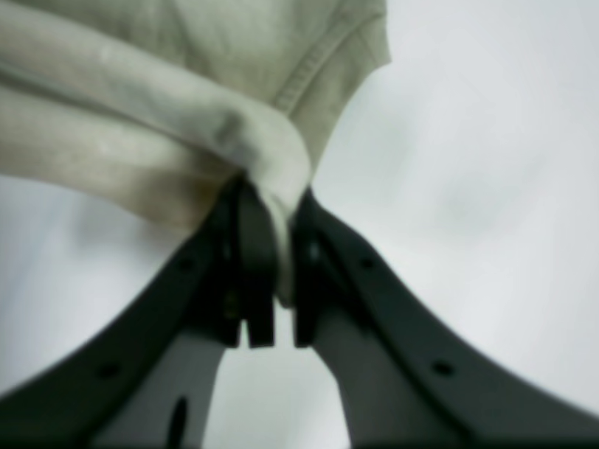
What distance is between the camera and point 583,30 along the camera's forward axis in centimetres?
20.4

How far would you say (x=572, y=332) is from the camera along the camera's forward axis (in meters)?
0.210

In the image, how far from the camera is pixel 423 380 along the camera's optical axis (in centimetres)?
5.5

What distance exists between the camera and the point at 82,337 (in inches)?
6.59

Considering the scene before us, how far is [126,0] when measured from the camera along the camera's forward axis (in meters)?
0.149

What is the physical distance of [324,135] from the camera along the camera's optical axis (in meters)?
0.179

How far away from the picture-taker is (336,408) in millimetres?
188

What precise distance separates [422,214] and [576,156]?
0.085 m

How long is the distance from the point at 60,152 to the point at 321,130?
0.103 m

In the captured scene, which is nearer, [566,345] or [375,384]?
[375,384]

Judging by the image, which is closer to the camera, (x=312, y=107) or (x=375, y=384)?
(x=375, y=384)

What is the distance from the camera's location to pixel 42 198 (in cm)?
16.3

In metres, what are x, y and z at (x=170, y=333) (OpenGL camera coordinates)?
(-0.021, -0.017, -0.063)

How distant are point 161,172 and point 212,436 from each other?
119 mm

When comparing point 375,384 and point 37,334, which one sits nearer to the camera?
point 375,384

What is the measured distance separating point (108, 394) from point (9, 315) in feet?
0.489

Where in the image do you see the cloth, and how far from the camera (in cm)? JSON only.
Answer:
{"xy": [61, 107], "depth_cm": 14.2}

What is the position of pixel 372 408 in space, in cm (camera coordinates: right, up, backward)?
(1.3, -3.2, -7.1)
